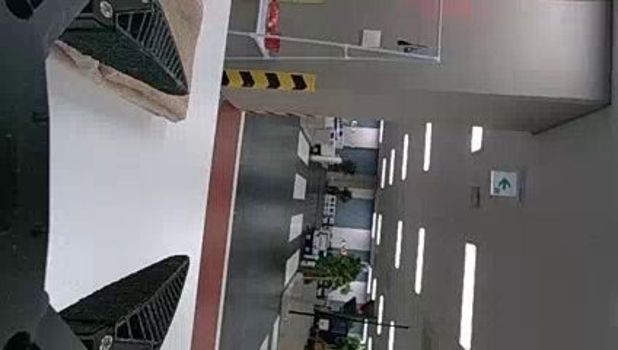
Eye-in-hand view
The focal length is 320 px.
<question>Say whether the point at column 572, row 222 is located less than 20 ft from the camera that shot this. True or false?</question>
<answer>true</answer>
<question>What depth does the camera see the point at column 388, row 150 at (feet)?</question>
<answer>34.7</answer>
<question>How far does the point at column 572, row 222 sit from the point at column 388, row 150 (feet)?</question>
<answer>27.7</answer>
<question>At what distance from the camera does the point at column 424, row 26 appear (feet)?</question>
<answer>7.1</answer>
